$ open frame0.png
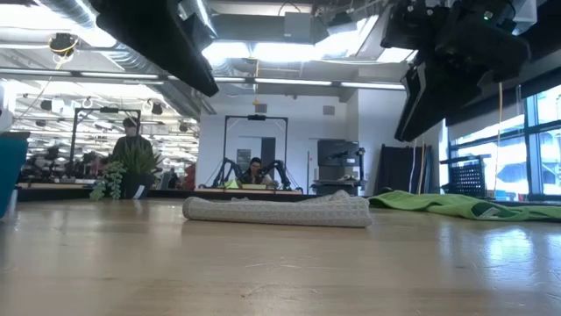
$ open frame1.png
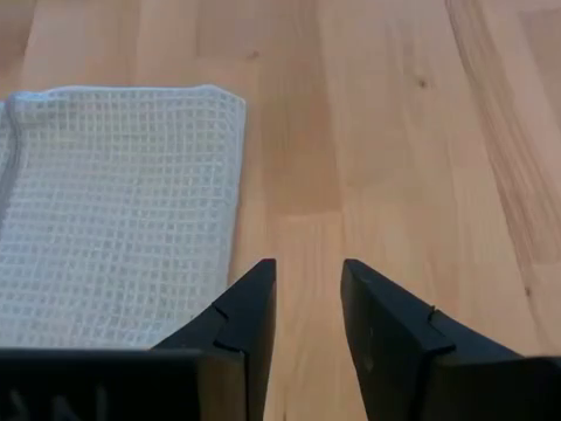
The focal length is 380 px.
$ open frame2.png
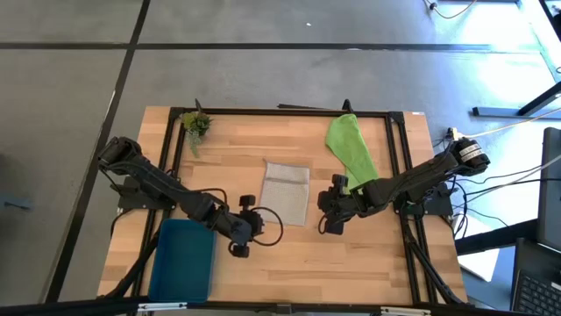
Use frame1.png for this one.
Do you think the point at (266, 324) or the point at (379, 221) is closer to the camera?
the point at (266, 324)
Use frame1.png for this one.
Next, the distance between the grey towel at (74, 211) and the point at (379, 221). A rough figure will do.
197 millimetres
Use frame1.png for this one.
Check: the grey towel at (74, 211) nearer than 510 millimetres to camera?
yes
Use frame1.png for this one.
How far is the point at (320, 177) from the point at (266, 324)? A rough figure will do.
171 millimetres
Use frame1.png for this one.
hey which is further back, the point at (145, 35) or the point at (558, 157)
the point at (145, 35)
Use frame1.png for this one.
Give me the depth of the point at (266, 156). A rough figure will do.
250 millimetres
